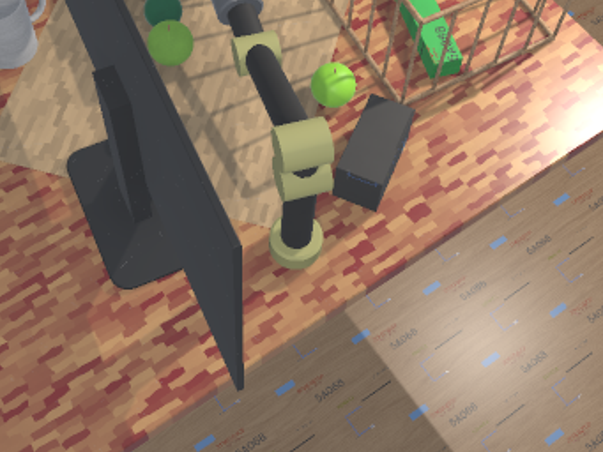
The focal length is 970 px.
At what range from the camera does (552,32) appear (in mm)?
1438

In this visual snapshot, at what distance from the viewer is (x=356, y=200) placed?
129.4 cm

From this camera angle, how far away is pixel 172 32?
1.343m

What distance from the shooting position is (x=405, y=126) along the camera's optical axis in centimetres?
127.3

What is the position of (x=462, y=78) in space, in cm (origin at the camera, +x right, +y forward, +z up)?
(23.4, 139.4, 21.5)

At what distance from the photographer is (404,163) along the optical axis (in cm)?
133.6

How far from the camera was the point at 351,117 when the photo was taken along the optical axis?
1.366 m

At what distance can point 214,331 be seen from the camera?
109.2 centimetres

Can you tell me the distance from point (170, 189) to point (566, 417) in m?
1.204

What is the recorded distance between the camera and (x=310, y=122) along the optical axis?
104.3cm

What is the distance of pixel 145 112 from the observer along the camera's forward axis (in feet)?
3.128

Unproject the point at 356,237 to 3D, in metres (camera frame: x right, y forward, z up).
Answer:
(0.072, 1.283, -0.014)

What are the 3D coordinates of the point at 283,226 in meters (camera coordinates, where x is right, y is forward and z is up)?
(-0.022, 1.197, 0.000)
